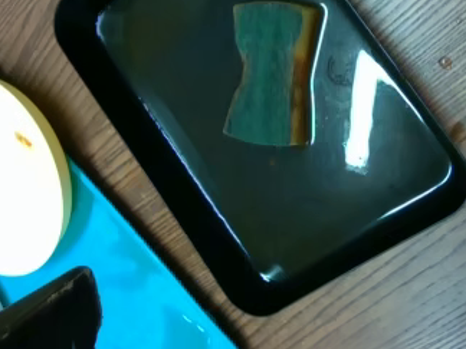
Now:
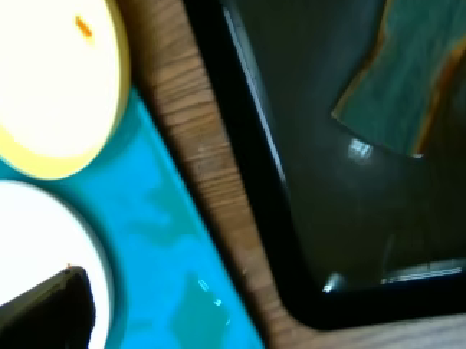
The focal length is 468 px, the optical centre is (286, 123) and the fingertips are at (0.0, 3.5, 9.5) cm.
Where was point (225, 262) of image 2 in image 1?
[187, 286]
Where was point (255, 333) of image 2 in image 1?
[231, 343]
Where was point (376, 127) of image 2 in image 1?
[256, 130]
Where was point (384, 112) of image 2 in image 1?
[258, 117]
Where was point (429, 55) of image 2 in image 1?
[276, 62]
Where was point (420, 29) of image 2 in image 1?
[261, 44]
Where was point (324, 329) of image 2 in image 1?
[273, 313]
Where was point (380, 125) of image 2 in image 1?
[258, 128]
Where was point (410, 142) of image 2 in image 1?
[287, 134]
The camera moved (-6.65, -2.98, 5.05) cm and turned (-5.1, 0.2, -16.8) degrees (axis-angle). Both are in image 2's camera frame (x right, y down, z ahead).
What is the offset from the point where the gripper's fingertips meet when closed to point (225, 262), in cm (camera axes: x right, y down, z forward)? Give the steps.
In image 1: (187, 286)
Lens distortion: small
With the camera's turn undone = (187, 286) rotated by (5.1, -0.2, 16.8) degrees = (152, 207)
Parallax in x = 152 - 225 = -73 px
Pixels from centre = 152 - 286 = -134 px
Depth = (focal length * move right - pixels from centre * move ahead) / parallax = (468 * (-6.65) - (-134) * 5.05) / (-73) = (-3112.2 - (-676.7)) / (-73) = -2435.5 / (-73) = 33.4 cm
Right of the camera = (x - centre x) * depth / focal length = (225 - 286) * 33.4 / 468 = -4.4 cm
Down from the camera = (y - centre y) * depth / focal length = (262 - 123) * 33.4 / 468 = 9.9 cm
Offset = (right, down, depth) - fingertips = (-4.4, 9.9, 33.4) - (0.0, 3.5, 9.5) = (-4.4, 6.4, 23.9) cm
Between the fingers? no
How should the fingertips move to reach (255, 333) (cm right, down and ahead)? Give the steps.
In image 1: (231, 343)
Lens distortion: small
With the camera's turn undone = (231, 343) rotated by (5.1, -0.2, 16.8) degrees = (178, 270)
Parallax in x = 178 - 255 = -77 px
Pixels from centre = 178 - 286 = -108 px
Depth = (focal length * move right - pixels from centre * move ahead) / parallax = (468 * (-6.65) - (-108) * 5.05) / (-77) = (-3112.2 - (-545.4)) / (-77) = -2566.8 / (-77) = 33.3 cm
Right of the camera ~ -2.2 cm
Down from the camera ~ 15.1 cm
Offset = (right, down, depth) - fingertips = (-2.2, 15.1, 33.3) - (0.0, 3.5, 9.5) = (-2.2, 11.6, 23.8) cm
Between the fingers? no
